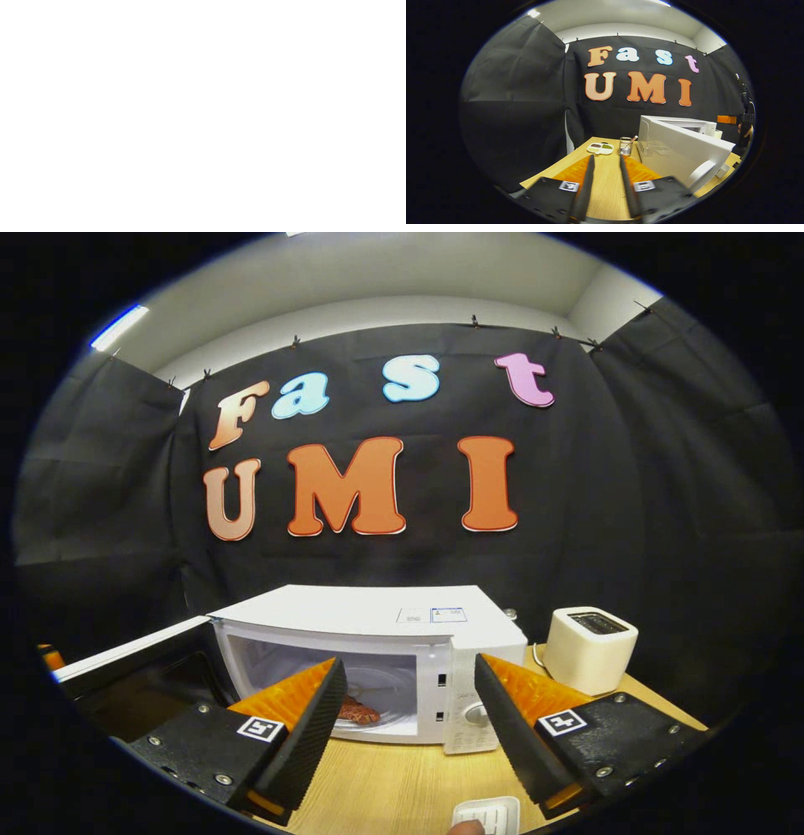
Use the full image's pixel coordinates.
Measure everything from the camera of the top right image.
Q: Check: the small divided plate at (600,148) nearer than 25 cm to camera?
A: no
Q: What's the camera's distance to the point at (672,94)?
A: Its depth is about 77.0 cm.
Q: How much distance separates the camera from the point at (647,51)?
A: Estimated at 78.0 cm.
Q: How much distance separates the camera from the point at (637,85)?
A: I'd estimate 82.9 cm.
Q: What distance separates the point at (606,162) from the camera?
A: It's 43.6 cm away.
Q: Estimate the camera's range to the point at (592,92).
A: Maybe 92.0 cm.
Q: Quick check: how far is the small divided plate at (600,148) from the point at (670,85)?
A: Approximately 87.4 cm.
